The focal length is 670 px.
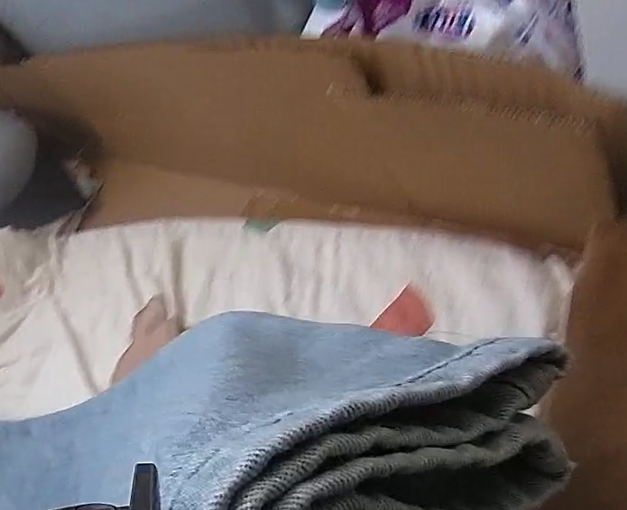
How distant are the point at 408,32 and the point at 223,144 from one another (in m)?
0.294

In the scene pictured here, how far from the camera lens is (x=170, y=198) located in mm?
881

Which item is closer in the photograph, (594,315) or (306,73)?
(594,315)

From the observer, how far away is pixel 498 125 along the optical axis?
0.472 meters

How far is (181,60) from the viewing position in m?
0.676

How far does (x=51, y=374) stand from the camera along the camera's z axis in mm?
755

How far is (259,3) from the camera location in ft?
2.183

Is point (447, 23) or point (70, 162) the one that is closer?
point (447, 23)

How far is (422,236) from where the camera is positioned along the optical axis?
2.205ft

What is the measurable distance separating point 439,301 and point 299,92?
23.5 centimetres

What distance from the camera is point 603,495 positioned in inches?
15.07

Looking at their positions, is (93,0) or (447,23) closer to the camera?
(447,23)

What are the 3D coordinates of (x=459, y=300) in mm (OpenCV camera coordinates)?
(137, 40, 617)

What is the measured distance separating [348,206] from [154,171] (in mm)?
328

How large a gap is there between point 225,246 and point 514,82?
39.9 cm

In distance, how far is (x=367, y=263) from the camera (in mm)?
683

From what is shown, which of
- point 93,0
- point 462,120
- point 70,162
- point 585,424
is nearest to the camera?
point 585,424

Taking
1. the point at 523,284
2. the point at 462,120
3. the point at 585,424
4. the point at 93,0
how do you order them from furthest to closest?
the point at 93,0 > the point at 523,284 > the point at 462,120 > the point at 585,424

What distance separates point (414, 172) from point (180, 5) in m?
0.305

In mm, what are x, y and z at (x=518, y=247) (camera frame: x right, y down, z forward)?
(195, -10, 618)

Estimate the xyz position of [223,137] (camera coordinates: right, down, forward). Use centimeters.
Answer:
(-10.2, -13.6, 76.8)

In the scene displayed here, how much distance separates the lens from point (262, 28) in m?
0.686

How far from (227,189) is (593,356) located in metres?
0.542
